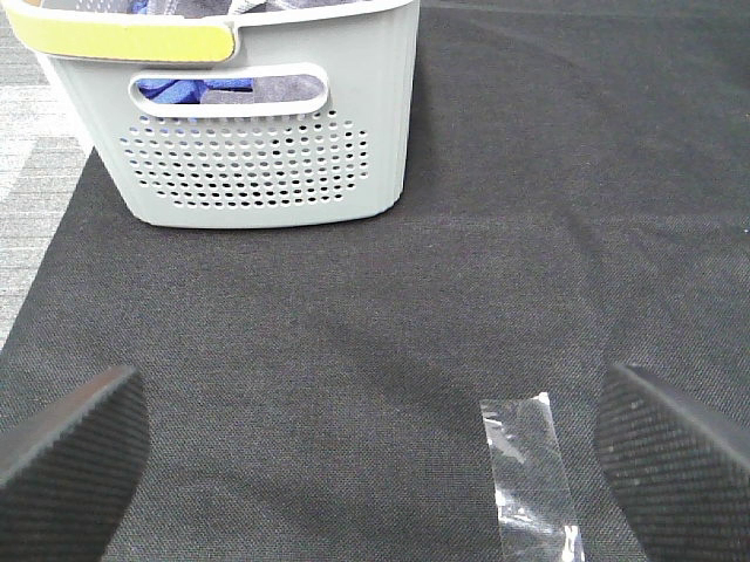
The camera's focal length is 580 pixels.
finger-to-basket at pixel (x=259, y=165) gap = 32cm
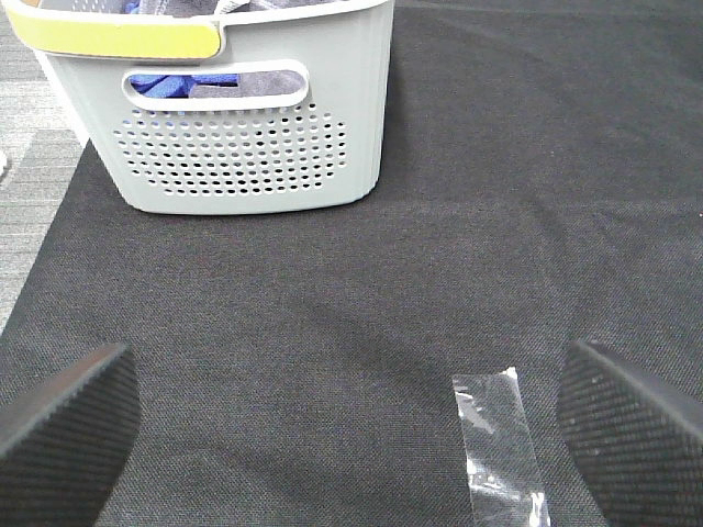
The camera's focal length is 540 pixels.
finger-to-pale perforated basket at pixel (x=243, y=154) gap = 32cm
